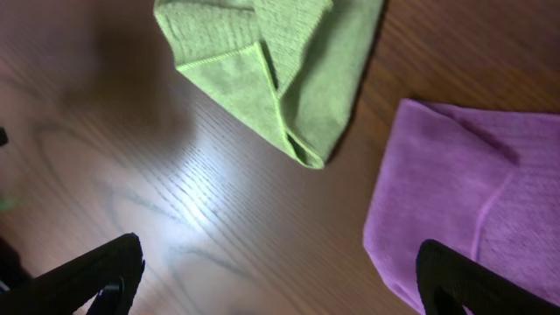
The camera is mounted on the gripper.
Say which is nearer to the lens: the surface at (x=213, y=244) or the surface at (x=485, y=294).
The surface at (x=485, y=294)
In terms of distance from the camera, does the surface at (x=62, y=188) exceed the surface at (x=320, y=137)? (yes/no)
Yes
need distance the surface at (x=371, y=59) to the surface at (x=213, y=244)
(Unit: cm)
Roughly 23.3 centimeters
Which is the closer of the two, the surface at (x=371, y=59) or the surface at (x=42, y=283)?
The surface at (x=42, y=283)
